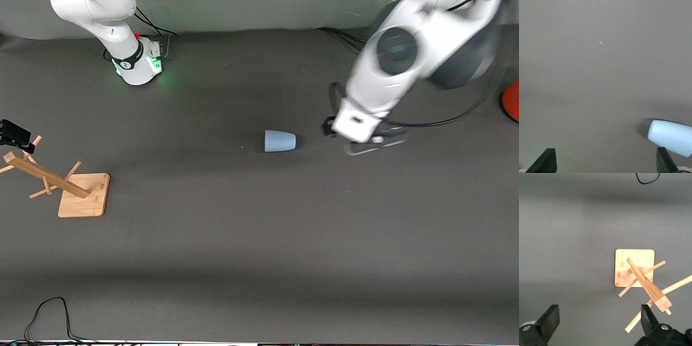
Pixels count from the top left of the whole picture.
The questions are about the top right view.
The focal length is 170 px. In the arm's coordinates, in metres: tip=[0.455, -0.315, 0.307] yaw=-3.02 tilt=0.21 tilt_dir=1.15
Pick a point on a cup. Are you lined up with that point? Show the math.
Cup: pixel (673, 137)
Spot straight below the gripper: (626, 87)
Error right in the picture ≈ 0.118 m
Error up in the picture ≈ -0.112 m
Picture right, in the arm's axes = (cos(yaw), sin(yaw)) = (cos(-3.02), sin(-3.02)) = (-0.993, -0.121)
Picture up, in the arm's axes = (-sin(yaw), cos(yaw)) = (0.121, -0.993)
Move = error right · picture right + error up · picture up = 0.118 · (-0.993, -0.121) + (-0.112) · (0.121, -0.993) = (-0.131, 0.097) m
New position = tip + move = (0.455, -0.315) + (-0.131, 0.097) = (0.324, -0.218) m
Length of the move = √((-0.131)² + 0.097²) = 0.163 m
Lined up (within 0.02 m)? 0.163 ≥ 0.02, so no
